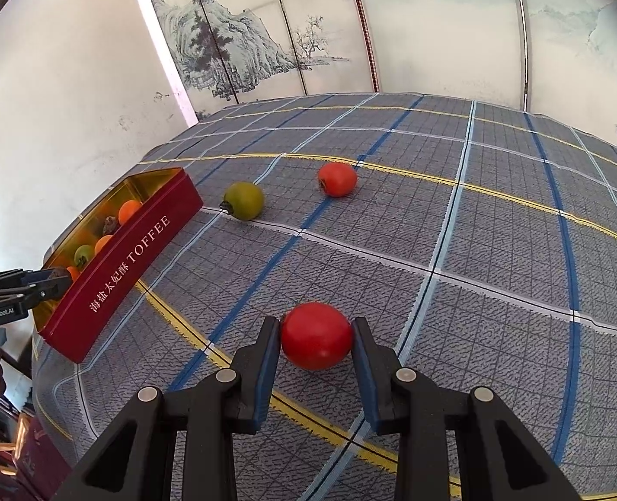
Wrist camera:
> Given the spot at [395, 69] and the spot at [212, 380], return the one closer to the camera. Return JSON.
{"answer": "spot at [212, 380]"}
> Given the spot at [205, 247] and the spot at [350, 397], return the one closer to the camera. Return JSON.
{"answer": "spot at [350, 397]"}
> Given the spot at [349, 247] and the spot at [406, 307], return the one closer to the camera. Return JSON.
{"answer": "spot at [406, 307]"}
> Say how far the spot at [395, 69] is from the spot at [205, 247]. In centimetres, please. Return JSON.
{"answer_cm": 82}
> Camera distance of the spot at [459, 358], in centimetres? Return JSON.
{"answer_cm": 11}
> How much distance lies between the spot at [406, 307] and the spot at [212, 380], point to point, in centimetres? Return JSON.
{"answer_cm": 11}
> What is the direct line distance between the spot at [350, 397] and the spot at [349, 247], in centimetres? Return JSON.
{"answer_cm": 10}
